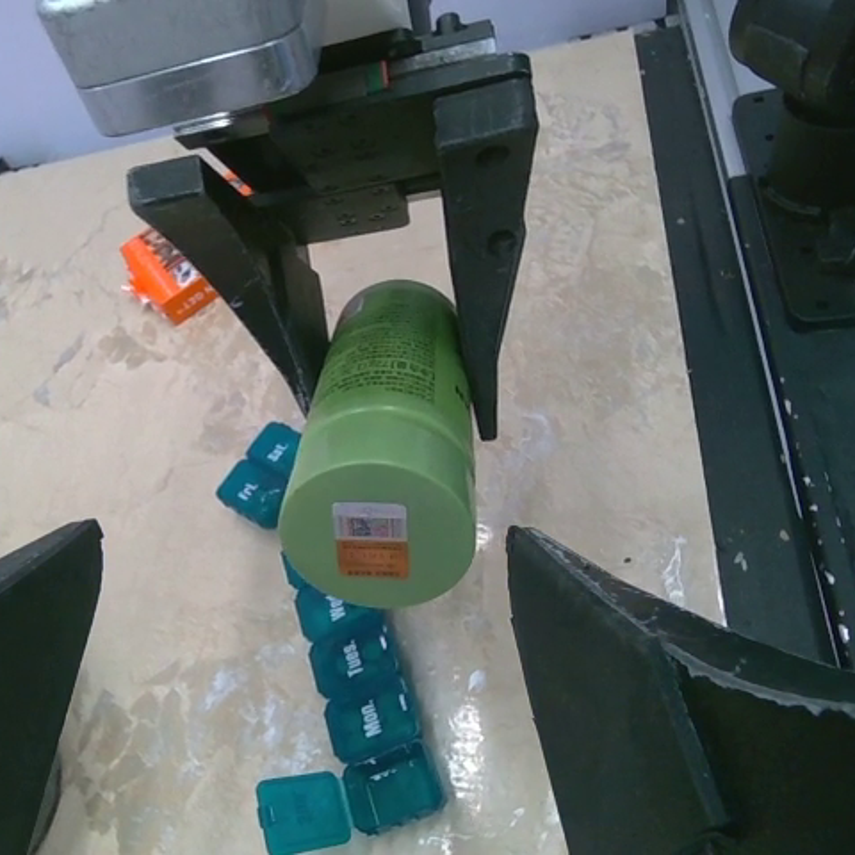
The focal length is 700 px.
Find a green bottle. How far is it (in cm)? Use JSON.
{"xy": [378, 506], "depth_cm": 16.5}
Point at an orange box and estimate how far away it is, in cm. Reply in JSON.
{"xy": [164, 280], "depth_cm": 52.7}
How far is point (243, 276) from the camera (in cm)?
20.0
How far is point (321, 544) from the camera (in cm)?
17.4
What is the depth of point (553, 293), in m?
0.433
